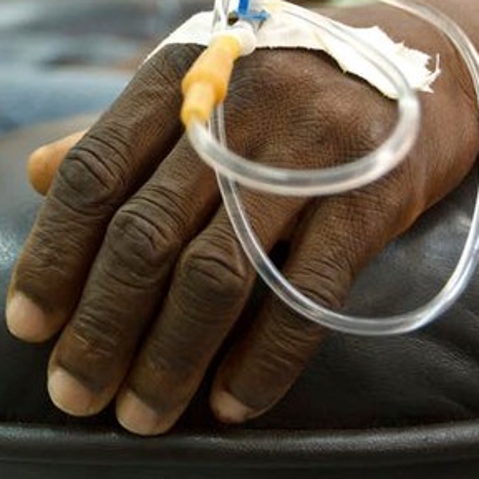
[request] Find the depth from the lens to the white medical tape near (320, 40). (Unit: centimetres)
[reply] 32.3 cm
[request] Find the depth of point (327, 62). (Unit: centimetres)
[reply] 32.2 cm
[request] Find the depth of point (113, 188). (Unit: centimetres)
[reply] 30.3 cm
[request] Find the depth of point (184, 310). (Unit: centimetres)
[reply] 29.0 cm
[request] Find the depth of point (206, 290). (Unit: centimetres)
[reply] 28.8 cm
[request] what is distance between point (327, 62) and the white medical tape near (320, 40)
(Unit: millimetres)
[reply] 7 mm
